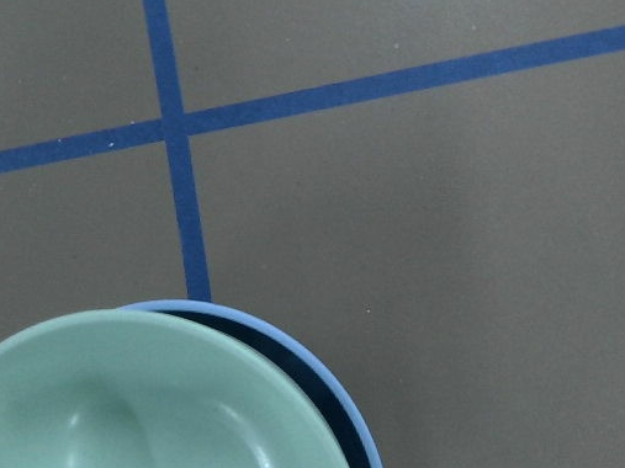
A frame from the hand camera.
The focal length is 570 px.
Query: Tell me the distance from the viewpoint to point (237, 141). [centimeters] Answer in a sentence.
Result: The depth of point (237, 141) is 24.3cm.
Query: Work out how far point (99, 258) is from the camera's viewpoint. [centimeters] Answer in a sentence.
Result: From the lens, point (99, 258) is about 24.4cm away.
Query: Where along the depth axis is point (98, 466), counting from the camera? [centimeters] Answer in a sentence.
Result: The depth of point (98, 466) is 20.2cm.
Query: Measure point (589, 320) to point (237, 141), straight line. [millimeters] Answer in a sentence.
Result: The Euclidean distance from point (589, 320) to point (237, 141) measures 161mm.
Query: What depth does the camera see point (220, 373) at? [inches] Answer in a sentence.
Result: From where the picture was taken, point (220, 373) is about 7.4in away.
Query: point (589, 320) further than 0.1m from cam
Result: Yes.
